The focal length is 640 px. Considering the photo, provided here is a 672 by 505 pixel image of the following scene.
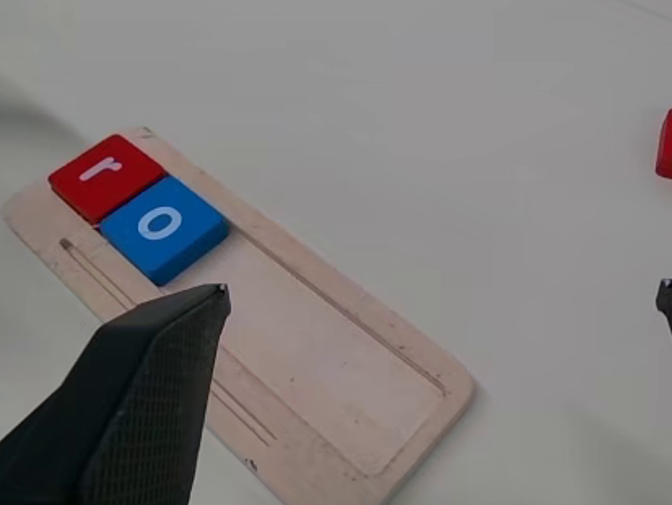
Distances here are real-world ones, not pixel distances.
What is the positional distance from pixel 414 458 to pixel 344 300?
0.187ft

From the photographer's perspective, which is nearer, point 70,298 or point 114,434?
point 114,434

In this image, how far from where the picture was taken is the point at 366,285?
0.221 metres

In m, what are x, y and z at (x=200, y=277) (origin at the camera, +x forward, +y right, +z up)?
(0.225, -0.046, -0.009)

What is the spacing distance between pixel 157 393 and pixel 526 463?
0.466ft

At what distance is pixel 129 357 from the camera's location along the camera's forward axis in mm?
73

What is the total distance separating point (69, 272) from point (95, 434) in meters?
0.176

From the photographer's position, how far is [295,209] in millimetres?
240

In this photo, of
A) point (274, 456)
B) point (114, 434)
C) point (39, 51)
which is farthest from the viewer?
point (39, 51)

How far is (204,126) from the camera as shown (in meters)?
0.263

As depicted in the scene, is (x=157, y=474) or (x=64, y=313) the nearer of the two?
(x=157, y=474)

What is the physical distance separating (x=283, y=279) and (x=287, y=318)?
1.5 centimetres

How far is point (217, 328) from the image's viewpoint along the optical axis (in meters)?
0.103

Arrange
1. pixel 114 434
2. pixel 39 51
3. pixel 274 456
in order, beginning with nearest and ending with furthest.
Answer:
pixel 114 434 → pixel 274 456 → pixel 39 51

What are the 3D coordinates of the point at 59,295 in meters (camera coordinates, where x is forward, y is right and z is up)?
(0.225, -0.094, -0.015)

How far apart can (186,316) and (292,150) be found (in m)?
0.176

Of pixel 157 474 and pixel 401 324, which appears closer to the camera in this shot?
pixel 157 474

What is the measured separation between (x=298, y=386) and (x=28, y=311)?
0.097 m

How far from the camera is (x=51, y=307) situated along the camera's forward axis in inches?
8.78

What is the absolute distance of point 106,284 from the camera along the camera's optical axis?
8.79 inches

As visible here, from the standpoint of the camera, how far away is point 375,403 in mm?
198

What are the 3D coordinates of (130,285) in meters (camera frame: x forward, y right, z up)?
(0.222, -0.069, -0.011)

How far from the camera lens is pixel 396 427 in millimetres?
193
